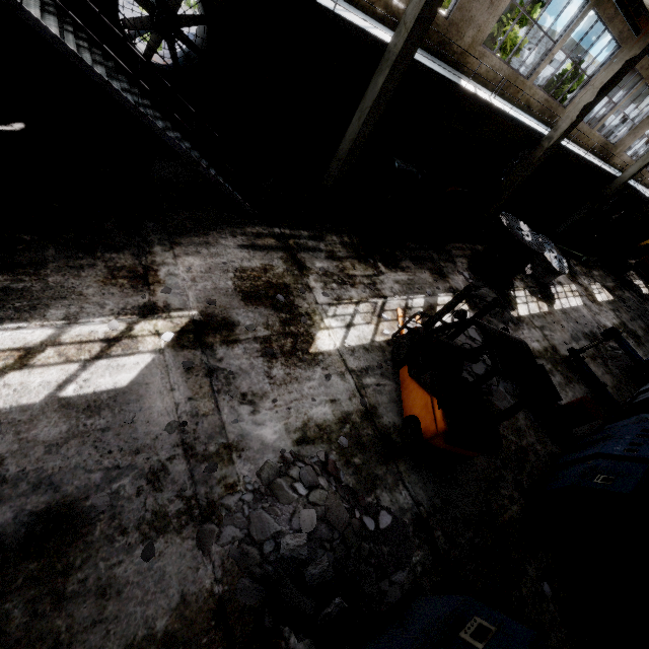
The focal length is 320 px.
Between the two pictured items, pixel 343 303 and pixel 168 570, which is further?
pixel 343 303

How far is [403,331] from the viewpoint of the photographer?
8.13m

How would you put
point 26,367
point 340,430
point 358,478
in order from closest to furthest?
point 26,367
point 358,478
point 340,430

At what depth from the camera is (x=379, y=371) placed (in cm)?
702

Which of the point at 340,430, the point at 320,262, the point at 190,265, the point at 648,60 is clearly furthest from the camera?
the point at 648,60

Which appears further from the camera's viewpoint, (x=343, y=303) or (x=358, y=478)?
(x=343, y=303)

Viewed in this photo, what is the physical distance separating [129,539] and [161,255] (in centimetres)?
468

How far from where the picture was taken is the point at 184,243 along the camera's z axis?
22.0ft

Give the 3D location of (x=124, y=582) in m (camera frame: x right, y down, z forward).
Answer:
(-2.16, 2.79, 3.50)

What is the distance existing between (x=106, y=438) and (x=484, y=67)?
53.8ft

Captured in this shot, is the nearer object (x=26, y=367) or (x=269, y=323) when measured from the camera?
(x=26, y=367)

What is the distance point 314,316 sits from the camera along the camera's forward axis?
7.12 meters

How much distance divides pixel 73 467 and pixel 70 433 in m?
0.43

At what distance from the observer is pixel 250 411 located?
524 cm

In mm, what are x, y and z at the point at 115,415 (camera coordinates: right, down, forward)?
(-2823, 1224, 4375)

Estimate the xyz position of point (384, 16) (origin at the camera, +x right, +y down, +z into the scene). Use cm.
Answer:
(177, -904, 953)

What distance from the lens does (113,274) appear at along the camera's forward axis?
5.58m

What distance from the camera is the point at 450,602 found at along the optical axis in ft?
13.2

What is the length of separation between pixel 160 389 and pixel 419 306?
688 centimetres

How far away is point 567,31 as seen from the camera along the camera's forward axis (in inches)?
491

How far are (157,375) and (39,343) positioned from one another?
5.13 feet

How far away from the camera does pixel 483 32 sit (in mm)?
11141

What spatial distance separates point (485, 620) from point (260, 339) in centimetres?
495
